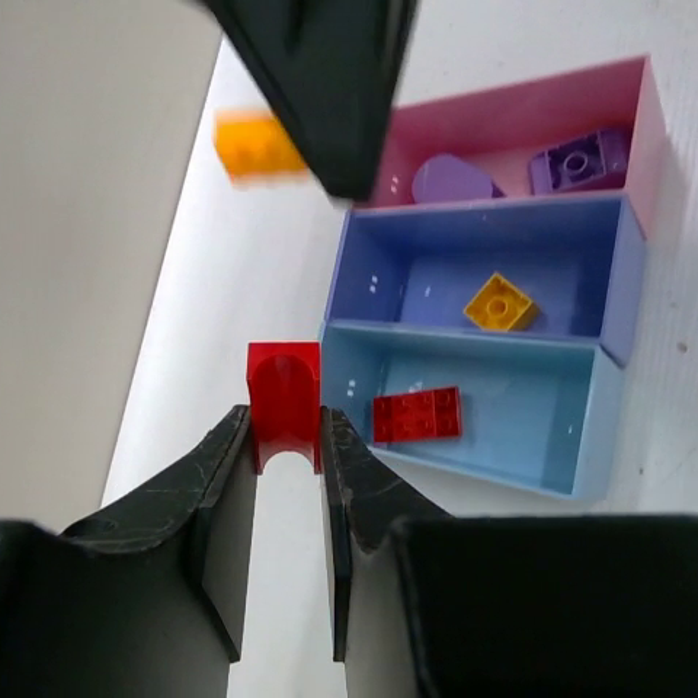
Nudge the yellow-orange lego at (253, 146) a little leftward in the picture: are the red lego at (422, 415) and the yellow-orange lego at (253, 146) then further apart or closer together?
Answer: further apart
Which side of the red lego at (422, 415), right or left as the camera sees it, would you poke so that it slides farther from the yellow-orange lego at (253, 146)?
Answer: left
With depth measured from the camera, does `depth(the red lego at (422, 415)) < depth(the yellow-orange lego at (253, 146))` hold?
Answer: no
